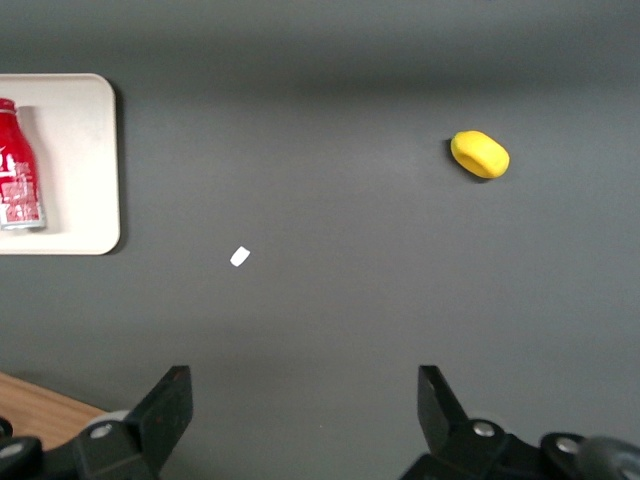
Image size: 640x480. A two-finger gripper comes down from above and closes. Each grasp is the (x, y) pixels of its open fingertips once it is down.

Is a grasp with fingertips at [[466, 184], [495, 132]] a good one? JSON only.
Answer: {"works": true}

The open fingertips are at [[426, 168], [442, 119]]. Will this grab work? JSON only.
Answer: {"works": false, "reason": "misses"}

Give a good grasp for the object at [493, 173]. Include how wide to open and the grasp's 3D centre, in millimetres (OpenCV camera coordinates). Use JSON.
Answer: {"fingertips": [[469, 180], [483, 130]], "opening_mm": 75, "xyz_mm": [223, -126, 564]}

